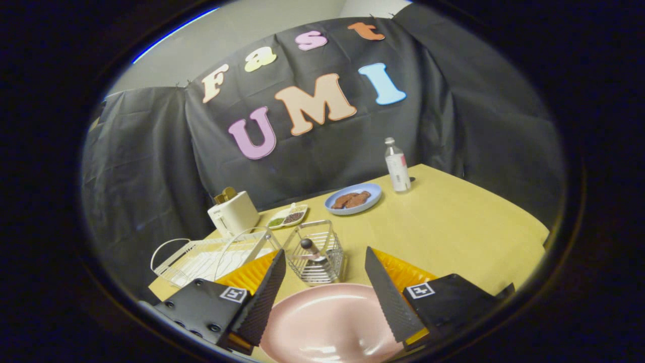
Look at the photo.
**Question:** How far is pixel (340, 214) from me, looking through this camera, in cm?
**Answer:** 49.3 cm.

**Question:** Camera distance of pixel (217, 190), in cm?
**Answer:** 100.2 cm.

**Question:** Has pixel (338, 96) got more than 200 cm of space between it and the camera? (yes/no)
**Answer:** No.

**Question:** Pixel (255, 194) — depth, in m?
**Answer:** 0.992 m.

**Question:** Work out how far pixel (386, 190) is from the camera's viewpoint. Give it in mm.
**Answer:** 559 mm.

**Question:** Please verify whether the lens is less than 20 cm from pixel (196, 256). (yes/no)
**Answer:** No.

